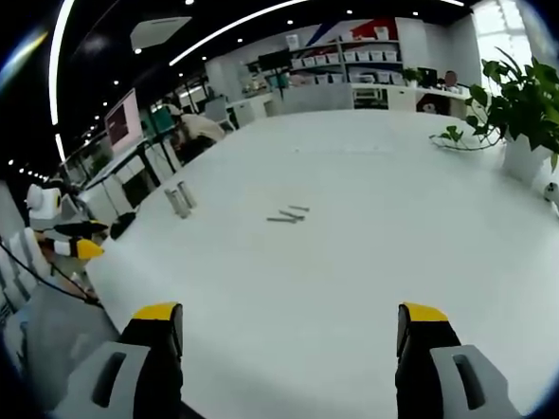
(1) What margin of depth does pixel [227, 105] have over pixel [243, 274] (mm)? Just the number.
Solution: 3138
(2) What margin of depth does the cotter pins at [288, 215] have over pixel [447, 255] (mm)? Just the number.
Solution: 145
(3) Depth-wise, which is further back, pixel [135, 136] or pixel [415, 260]?
Solution: pixel [135, 136]
(4) Tell me the distance between the camera and pixel [254, 72]. Use mm. Just the number.
Solution: 4488
